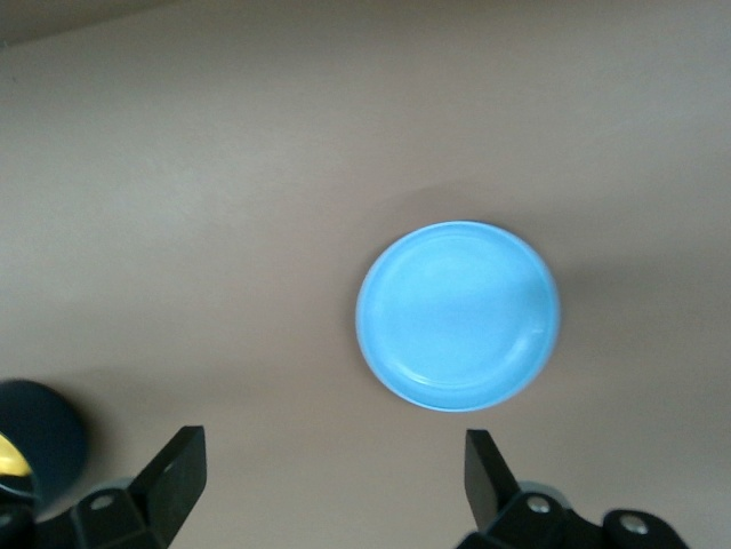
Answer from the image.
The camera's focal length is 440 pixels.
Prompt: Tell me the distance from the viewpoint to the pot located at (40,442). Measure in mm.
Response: About 454 mm.

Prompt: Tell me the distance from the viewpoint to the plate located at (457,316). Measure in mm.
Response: About 461 mm.

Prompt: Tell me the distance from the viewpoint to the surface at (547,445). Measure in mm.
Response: About 488 mm.

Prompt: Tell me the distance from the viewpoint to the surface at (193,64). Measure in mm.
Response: About 435 mm.

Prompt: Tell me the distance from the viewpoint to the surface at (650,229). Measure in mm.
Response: About 440 mm.

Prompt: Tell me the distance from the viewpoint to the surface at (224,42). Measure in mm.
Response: About 430 mm.

